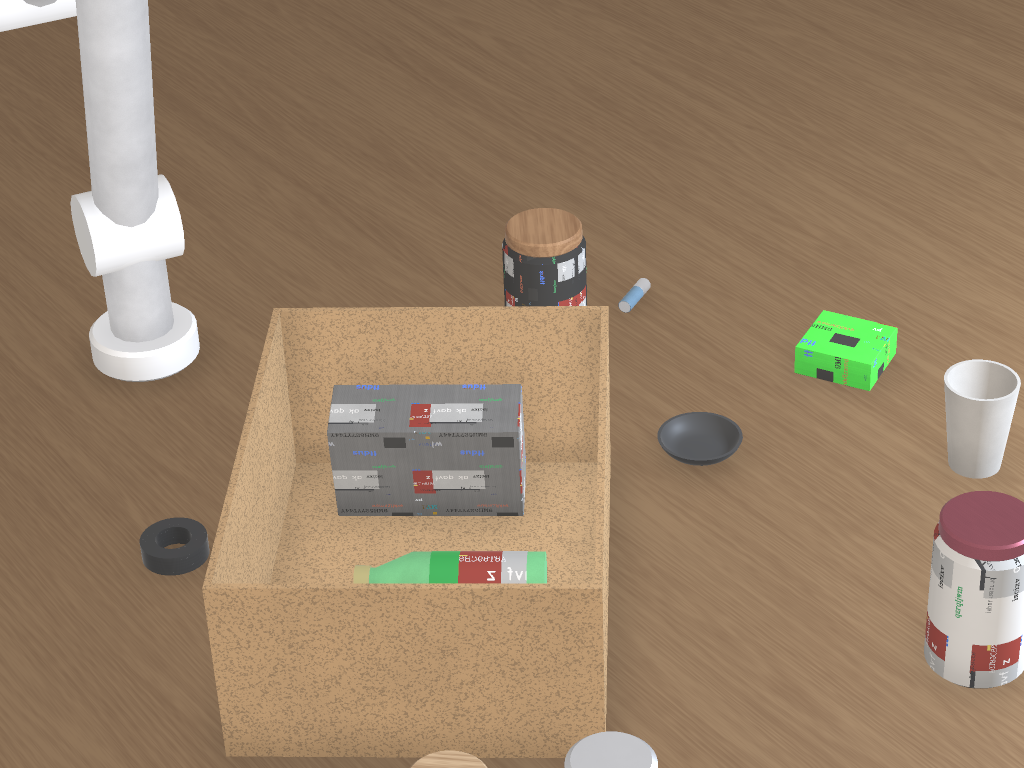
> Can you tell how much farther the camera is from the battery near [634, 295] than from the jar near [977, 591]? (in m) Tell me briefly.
Around 0.6 m, I think.
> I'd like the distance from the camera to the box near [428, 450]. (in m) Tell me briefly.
The camera is 2.0 m from the box near [428, 450].
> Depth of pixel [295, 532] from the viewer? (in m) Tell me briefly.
I'd say 2.0 m.
